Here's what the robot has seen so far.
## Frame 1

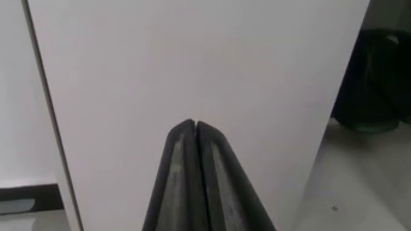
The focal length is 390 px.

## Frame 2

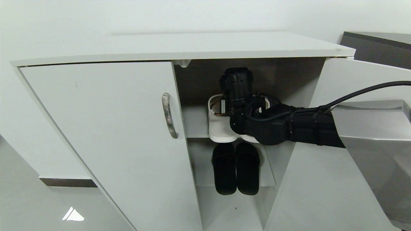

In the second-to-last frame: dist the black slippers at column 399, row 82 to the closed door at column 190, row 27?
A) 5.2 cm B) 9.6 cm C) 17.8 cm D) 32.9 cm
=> D) 32.9 cm
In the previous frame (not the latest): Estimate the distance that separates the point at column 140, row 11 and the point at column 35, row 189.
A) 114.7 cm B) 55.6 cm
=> B) 55.6 cm
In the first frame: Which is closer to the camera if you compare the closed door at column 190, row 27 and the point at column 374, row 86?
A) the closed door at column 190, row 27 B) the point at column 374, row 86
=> A) the closed door at column 190, row 27
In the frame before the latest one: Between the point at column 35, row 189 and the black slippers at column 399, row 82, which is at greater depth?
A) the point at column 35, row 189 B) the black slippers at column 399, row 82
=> A) the point at column 35, row 189
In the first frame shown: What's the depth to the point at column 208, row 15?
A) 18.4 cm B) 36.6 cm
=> B) 36.6 cm
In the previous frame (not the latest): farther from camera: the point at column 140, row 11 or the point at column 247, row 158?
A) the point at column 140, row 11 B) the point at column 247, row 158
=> B) the point at column 247, row 158
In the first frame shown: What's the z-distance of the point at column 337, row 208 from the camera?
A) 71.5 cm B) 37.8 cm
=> A) 71.5 cm
